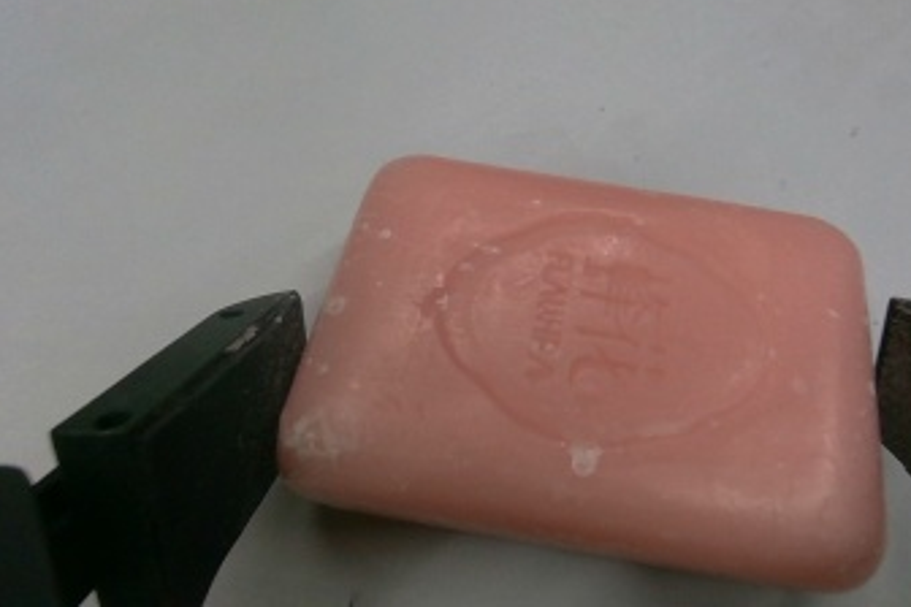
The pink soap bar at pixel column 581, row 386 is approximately 0.050 m in width.
